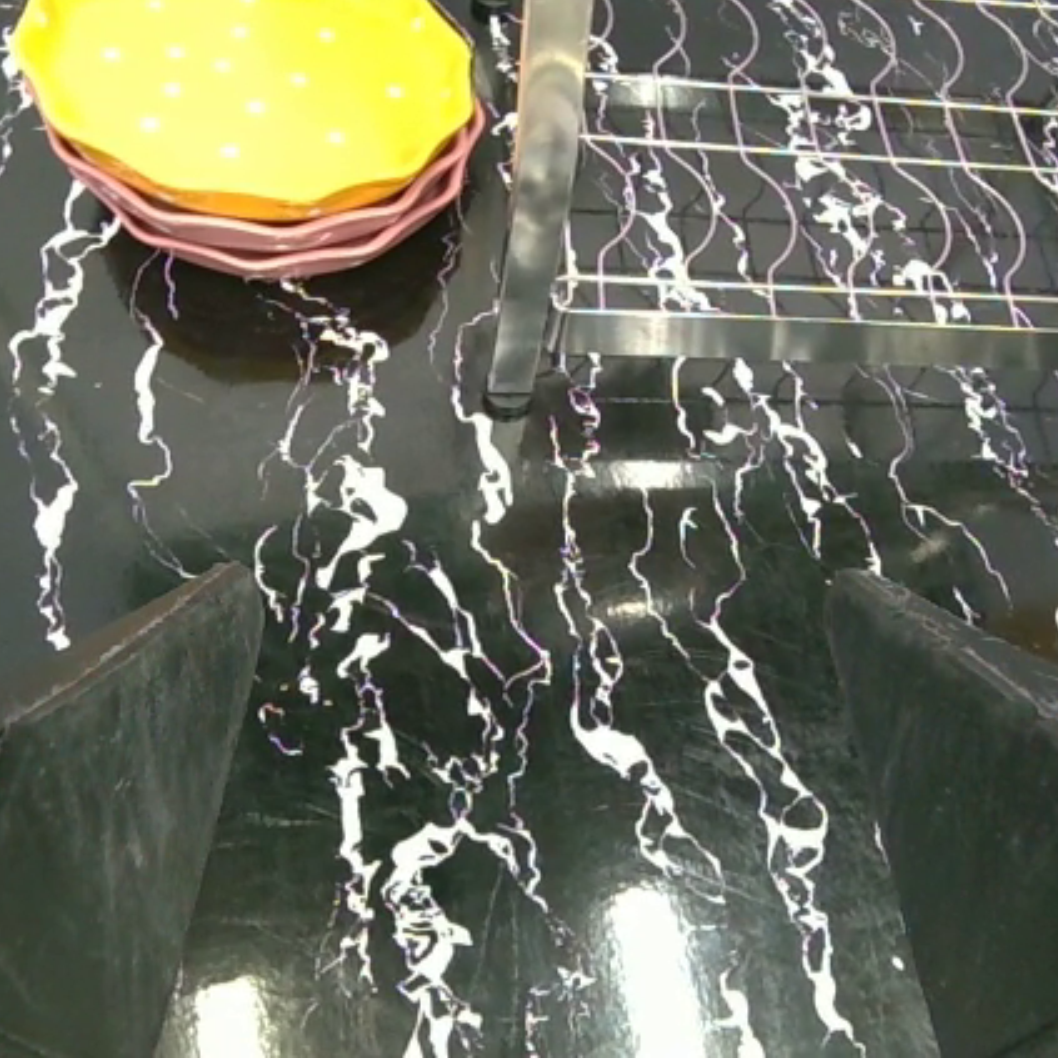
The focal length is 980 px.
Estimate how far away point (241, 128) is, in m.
0.423
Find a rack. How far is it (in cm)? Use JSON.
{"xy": [969, 143], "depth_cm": 55.7}
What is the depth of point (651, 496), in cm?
42.9
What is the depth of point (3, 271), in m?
0.436
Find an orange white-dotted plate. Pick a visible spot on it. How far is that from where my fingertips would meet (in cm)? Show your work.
Where the fingertips would meet: at (551, 593), depth ≈ 14.9 cm
Orange white-dotted plate: at (256, 76), depth ≈ 44.4 cm
Ahead = object depth - fingertip depth = 44.4 - 14.9 = 29.5 cm
Right of the fingertips ≈ -13.9 cm
Down from the fingertips ≈ -19.8 cm
Distance = √(ahead² + right² + down²) = √(29.5² + (-13.9)² + (-19.8)²) = 38.2 cm
